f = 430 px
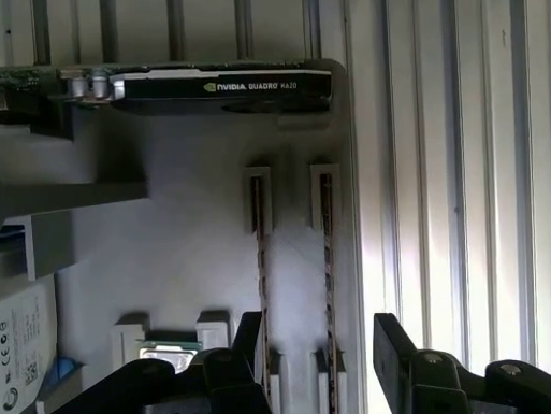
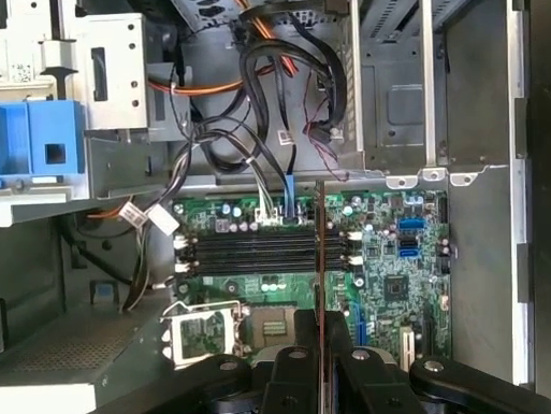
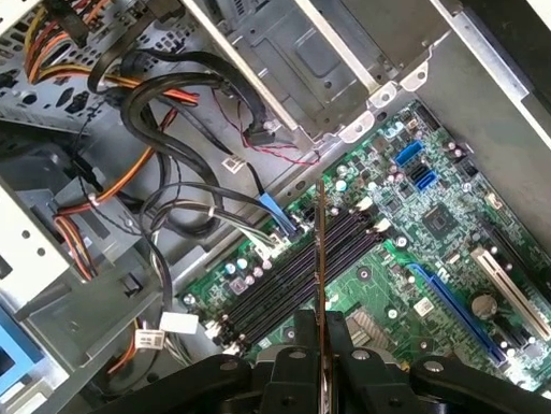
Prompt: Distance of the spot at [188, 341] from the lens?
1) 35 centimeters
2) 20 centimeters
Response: 1)

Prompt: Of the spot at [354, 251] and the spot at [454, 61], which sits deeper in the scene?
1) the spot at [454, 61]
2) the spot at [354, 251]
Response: 2)

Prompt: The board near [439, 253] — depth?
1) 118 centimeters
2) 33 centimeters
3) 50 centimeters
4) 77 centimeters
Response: 2)

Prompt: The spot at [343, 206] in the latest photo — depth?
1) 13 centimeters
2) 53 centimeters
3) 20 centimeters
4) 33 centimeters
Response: 4)

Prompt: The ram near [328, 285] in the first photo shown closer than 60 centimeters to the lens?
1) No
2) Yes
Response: 2)

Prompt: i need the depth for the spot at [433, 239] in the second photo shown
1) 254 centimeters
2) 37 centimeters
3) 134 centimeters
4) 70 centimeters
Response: 2)

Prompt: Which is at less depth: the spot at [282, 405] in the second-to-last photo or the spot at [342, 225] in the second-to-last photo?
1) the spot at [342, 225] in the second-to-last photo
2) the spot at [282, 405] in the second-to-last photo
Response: 2)

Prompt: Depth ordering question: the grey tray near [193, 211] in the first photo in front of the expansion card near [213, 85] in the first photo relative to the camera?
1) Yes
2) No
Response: 2)

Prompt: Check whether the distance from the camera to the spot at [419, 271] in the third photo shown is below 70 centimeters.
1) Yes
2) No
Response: 1)

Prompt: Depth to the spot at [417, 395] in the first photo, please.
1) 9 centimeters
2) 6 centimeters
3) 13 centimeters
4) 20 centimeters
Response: 1)

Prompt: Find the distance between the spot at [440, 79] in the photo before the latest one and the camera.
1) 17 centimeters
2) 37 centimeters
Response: 2)

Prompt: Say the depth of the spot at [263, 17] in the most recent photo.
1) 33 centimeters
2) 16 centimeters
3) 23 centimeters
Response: 1)

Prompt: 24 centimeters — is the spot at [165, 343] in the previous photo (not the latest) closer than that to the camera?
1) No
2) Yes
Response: 1)

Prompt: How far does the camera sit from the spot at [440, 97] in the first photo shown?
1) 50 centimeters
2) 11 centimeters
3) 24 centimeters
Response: 3)

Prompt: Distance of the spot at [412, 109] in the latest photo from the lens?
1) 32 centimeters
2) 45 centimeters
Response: 1)

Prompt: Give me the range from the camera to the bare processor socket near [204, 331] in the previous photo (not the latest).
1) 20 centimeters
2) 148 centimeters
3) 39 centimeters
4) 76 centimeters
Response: 3)

